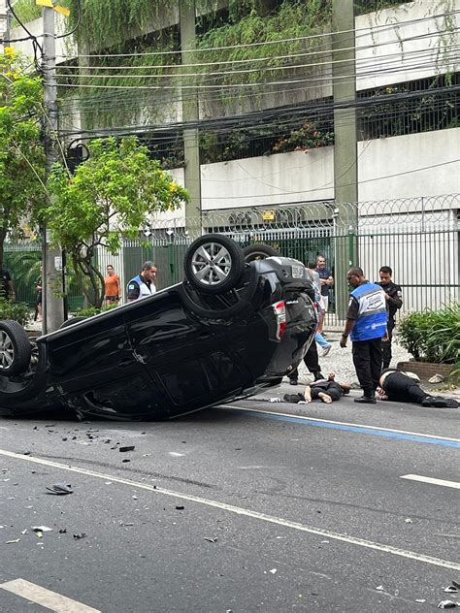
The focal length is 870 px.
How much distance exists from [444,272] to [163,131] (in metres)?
11.0

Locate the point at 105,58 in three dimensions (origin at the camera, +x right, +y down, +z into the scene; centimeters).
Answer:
(-443, -881, 3100)

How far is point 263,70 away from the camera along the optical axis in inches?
992

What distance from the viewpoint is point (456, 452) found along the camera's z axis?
27.7ft

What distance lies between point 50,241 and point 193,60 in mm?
12480

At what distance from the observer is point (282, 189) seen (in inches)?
1032

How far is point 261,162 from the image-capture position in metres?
26.8

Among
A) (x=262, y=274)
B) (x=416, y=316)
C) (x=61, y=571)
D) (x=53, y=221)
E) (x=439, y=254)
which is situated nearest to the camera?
(x=61, y=571)

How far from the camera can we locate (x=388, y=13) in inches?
909

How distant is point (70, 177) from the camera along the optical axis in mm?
16766

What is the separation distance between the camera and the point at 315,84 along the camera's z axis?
25000 mm

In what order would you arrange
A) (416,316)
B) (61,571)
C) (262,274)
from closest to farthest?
(61,571), (262,274), (416,316)

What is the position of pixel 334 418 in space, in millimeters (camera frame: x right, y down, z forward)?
(1252, 1345, 10477)

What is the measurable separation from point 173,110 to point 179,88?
0.78 metres

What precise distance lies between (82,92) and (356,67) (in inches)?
441

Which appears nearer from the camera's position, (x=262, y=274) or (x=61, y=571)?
(x=61, y=571)

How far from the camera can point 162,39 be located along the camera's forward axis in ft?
97.7

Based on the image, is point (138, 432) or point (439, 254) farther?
point (439, 254)

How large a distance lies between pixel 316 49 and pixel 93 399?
17.2m

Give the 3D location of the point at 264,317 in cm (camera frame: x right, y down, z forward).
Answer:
(36, 12, 913)

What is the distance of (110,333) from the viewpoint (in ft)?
31.4

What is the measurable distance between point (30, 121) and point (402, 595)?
14.9m

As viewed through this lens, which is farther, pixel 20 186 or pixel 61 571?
pixel 20 186
